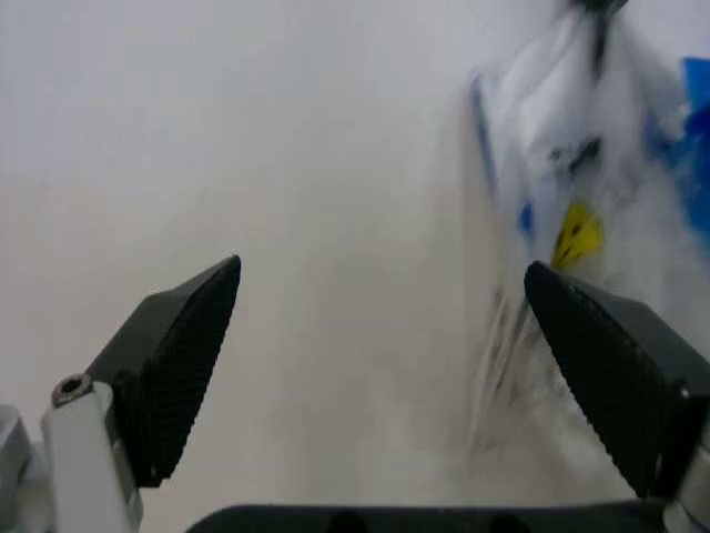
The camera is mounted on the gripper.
Q: If you stretched a string from the spot at pixel (221,460) straight to the spot at pixel (77,347), how long would it be? Reply in plain English.
A: The distance is about 0.203 meters.
Q: Can you measure the spot at pixel (99,267) to the spot at pixel (236,197)? Reply in plain English.
A: I get 0.173 meters.
Q: What's the as-the-crow-flies distance from the spot at pixel (58,122) to the spot at pixel (297,295)? Reply in plain English.
A: My estimate is 0.297 meters.
Q: How far back from the lens is the spot at pixel (77,347)? Reply in plain English.
A: Somewhere near 0.432 meters.
Q: The spot at pixel (221,460) — depth? Reply in plain English.
A: 0.472 meters from the camera.
